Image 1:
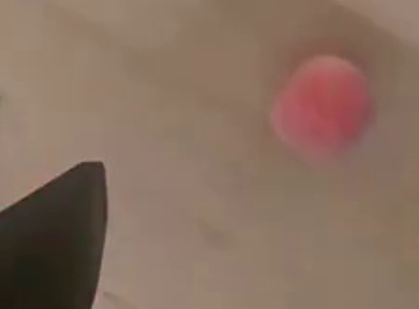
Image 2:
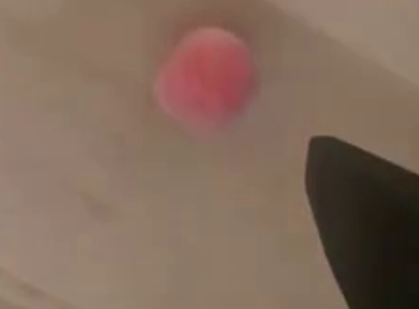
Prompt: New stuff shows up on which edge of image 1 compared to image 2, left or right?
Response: left

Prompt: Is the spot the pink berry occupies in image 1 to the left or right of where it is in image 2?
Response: right

